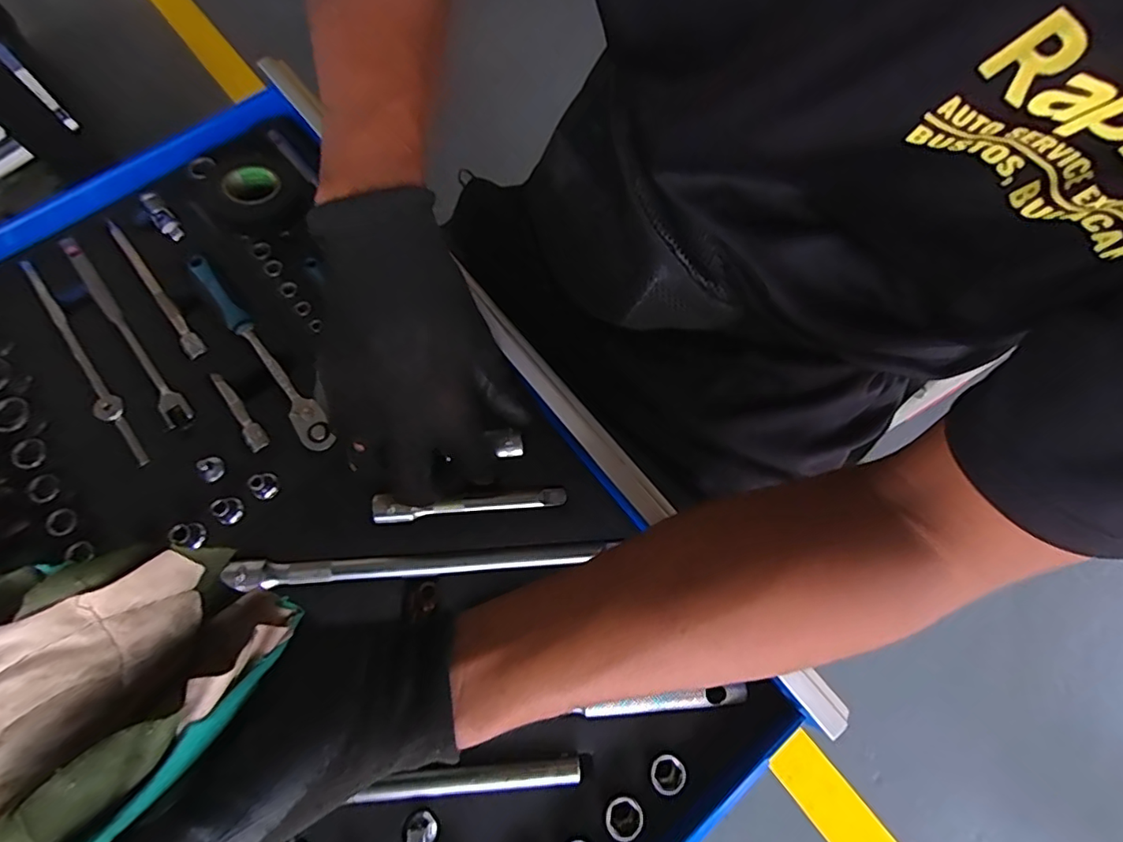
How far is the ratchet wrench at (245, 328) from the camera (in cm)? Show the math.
Edges: (199, 256), (326, 450)
Actual size across the line of sight ≈ 16.3 cm
Size in the image = sqrt((326 - 199)^2 + (450 - 256)^2) = 232 px
Focal length ≈ 530 px
Depth = focal length * actual size / size in the image = 530 * 16.3 / 232 = 37.2 cm
